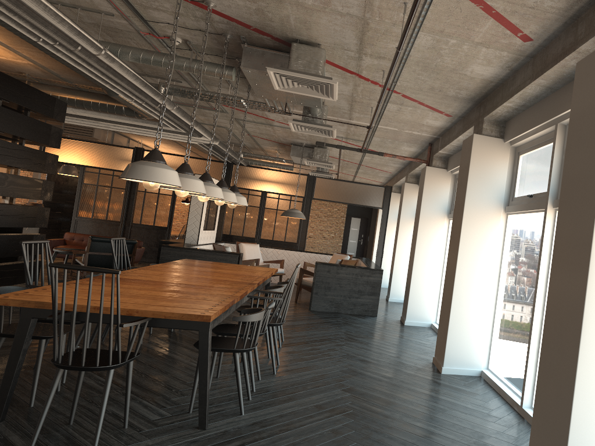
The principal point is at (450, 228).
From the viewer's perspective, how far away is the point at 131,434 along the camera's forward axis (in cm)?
297

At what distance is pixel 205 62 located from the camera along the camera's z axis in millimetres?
4994

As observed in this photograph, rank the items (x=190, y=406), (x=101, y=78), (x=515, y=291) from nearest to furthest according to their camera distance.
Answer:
1. (x=190, y=406)
2. (x=515, y=291)
3. (x=101, y=78)

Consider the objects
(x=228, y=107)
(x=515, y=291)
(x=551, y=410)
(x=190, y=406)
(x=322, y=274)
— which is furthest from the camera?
(x=322, y=274)

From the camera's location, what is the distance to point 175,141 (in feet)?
39.6

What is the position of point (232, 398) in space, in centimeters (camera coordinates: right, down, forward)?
(-170, 133, 377)

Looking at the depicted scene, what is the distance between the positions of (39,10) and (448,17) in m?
2.96

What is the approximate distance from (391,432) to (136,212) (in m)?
11.7

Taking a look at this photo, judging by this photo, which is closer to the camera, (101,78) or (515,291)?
(515,291)

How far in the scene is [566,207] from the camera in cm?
297

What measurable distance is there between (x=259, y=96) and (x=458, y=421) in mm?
4294

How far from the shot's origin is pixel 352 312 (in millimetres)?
8385

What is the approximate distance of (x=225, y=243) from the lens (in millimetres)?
11089

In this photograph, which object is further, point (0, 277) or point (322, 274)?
point (322, 274)

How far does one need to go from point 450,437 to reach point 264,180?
1003 cm

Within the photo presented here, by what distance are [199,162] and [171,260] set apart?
4.75 meters

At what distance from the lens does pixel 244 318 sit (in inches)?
137

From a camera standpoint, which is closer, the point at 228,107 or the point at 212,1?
the point at 212,1

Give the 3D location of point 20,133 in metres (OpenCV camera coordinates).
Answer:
(-5.47, -1.20, 6.14)

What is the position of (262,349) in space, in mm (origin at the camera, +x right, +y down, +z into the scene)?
(-2070, 1341, 5337)

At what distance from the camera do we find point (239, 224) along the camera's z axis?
12.9 meters

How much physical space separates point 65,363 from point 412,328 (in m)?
5.38

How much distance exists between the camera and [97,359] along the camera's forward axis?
2717 mm
